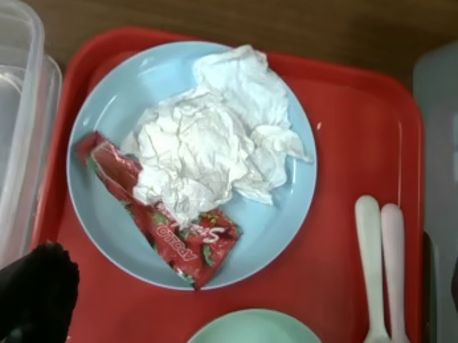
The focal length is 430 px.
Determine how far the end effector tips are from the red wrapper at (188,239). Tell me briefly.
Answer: 23.5cm from the fingertips.
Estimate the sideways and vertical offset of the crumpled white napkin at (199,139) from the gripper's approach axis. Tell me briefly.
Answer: You'd move 5.2cm to the left and 9.6cm down.
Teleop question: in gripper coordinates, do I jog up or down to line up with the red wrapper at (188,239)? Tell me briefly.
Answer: It's down in the gripper's frame.
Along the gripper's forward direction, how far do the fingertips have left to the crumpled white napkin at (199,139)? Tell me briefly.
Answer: 22.5cm ahead.
